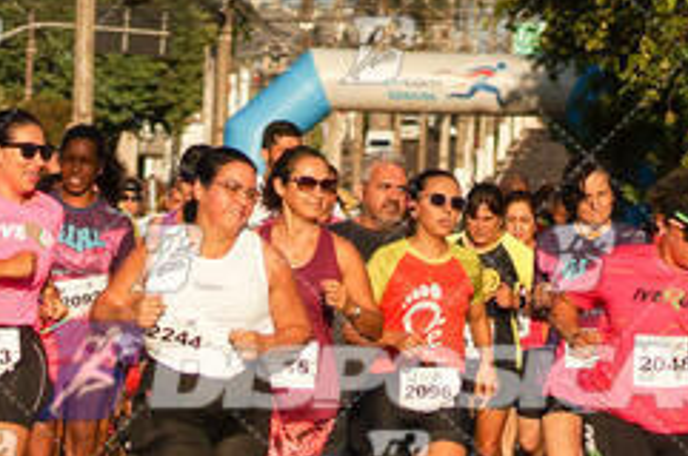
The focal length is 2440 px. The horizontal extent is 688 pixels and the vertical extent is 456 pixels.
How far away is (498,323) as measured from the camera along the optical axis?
13.4 m

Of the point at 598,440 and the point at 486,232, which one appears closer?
the point at 598,440

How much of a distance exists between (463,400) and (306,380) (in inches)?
51.1

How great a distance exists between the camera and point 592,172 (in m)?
14.2

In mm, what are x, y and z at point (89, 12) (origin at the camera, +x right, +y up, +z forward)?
(-3315, 2811, 32057)

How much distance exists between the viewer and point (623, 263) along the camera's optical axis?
8.92 metres

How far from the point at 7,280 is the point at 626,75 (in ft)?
57.4

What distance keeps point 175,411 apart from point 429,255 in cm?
226

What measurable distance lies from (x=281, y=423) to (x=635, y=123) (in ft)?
65.0

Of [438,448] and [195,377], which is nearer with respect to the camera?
[195,377]

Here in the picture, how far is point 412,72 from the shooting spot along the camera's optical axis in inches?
1319

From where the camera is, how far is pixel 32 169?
31.4ft

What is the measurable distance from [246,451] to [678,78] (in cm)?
1271

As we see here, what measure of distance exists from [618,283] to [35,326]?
2.43m

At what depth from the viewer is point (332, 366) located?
9775 millimetres

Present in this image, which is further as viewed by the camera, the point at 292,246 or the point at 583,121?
the point at 583,121

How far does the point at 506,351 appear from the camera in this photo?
1332 cm

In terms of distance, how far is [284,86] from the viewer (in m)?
33.5

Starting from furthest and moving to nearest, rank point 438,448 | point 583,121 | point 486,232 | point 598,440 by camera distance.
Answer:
point 583,121 → point 486,232 → point 438,448 → point 598,440

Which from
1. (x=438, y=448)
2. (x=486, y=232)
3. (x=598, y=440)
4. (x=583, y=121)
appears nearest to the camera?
(x=598, y=440)

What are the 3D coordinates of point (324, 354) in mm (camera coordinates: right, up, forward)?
(-80, -506, 9707)

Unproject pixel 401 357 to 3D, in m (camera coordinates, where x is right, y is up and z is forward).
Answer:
(0.24, -0.55, 10.23)

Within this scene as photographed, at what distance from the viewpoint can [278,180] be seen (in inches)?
394
